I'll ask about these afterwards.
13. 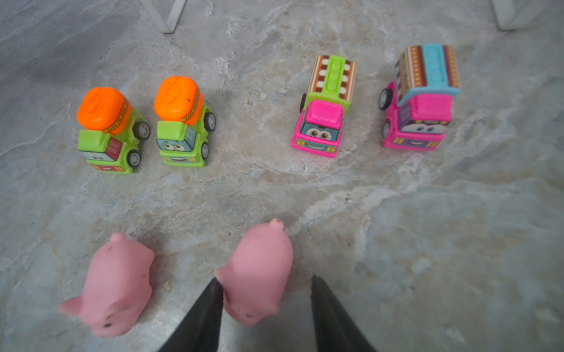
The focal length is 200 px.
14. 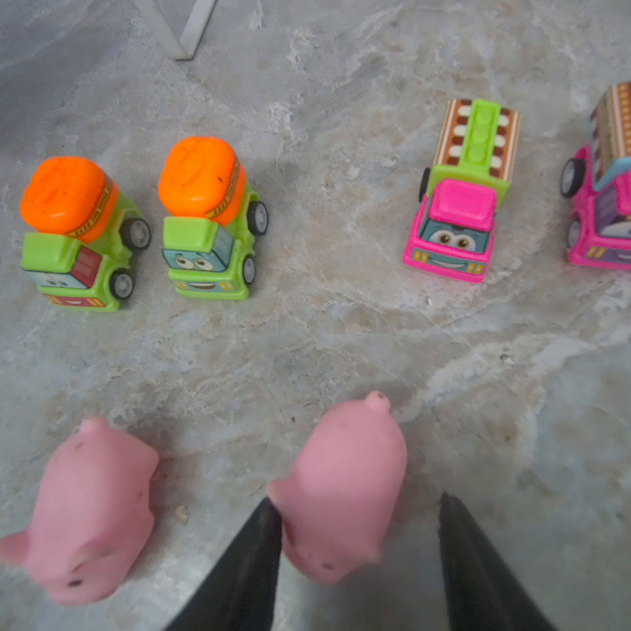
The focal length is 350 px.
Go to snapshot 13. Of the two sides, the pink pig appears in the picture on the left.
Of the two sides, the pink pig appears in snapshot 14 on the left.
